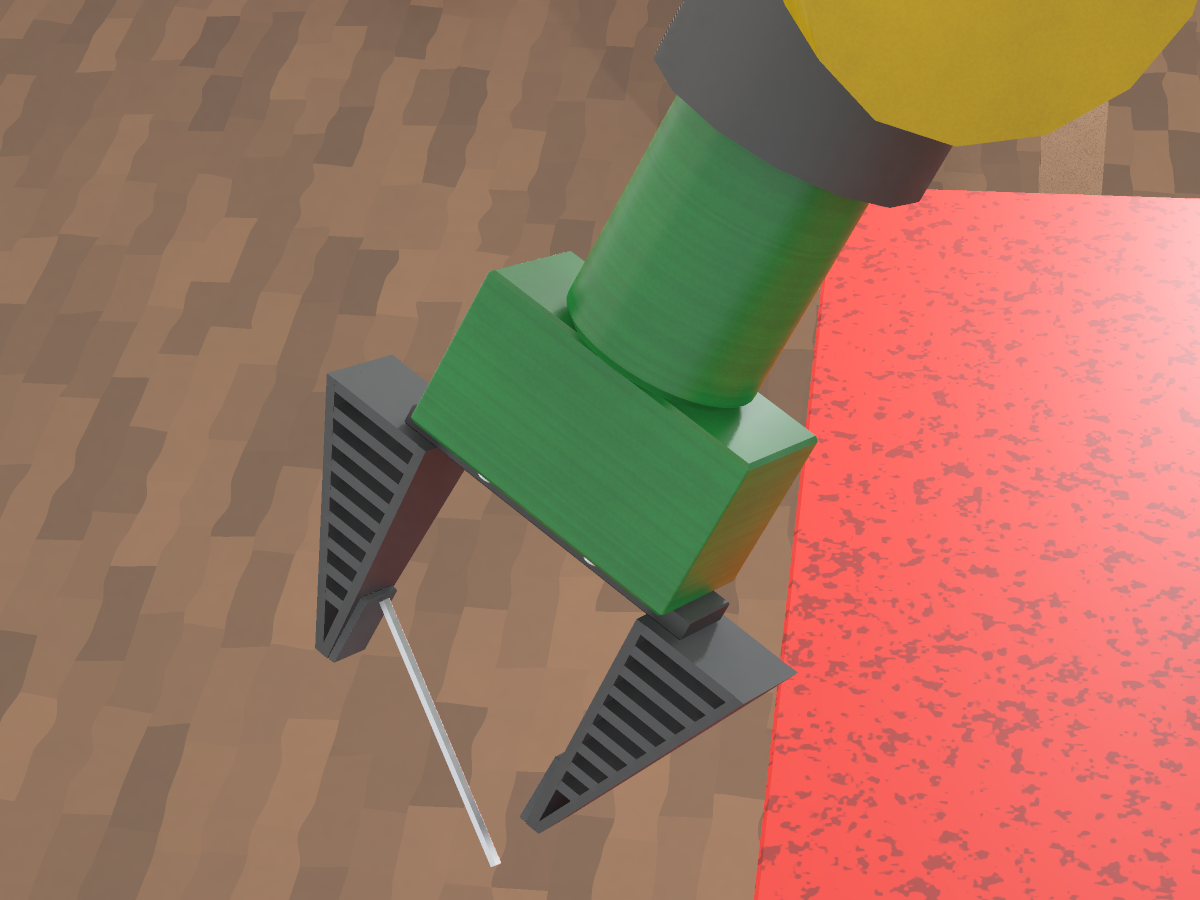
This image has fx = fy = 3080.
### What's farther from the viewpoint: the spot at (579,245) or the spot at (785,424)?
The spot at (579,245)

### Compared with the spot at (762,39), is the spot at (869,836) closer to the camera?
Nope

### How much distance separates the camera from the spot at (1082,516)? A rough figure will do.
1.5 metres

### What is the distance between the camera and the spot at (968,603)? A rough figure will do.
1.4 metres

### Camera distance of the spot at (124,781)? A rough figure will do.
2.6 metres

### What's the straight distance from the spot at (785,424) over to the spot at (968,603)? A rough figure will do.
0.7 metres

